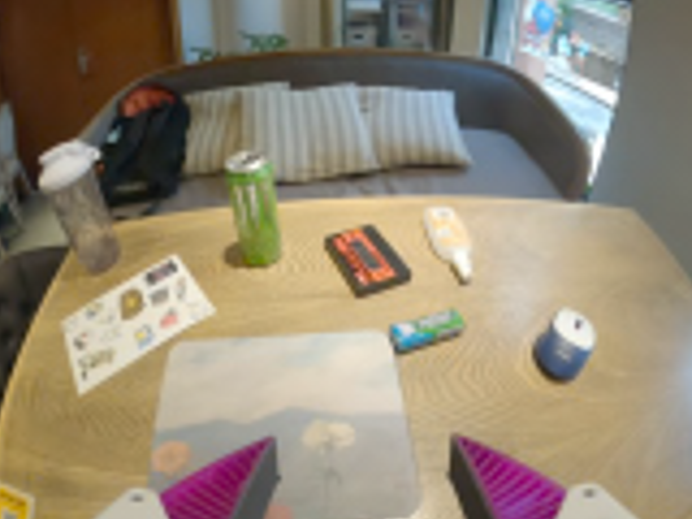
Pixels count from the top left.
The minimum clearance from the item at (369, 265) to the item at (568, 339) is 0.182 m.
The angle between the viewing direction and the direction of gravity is 49°.
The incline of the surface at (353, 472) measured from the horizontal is 0°.
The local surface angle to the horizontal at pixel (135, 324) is 0°.
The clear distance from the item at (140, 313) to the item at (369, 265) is 0.176 m.
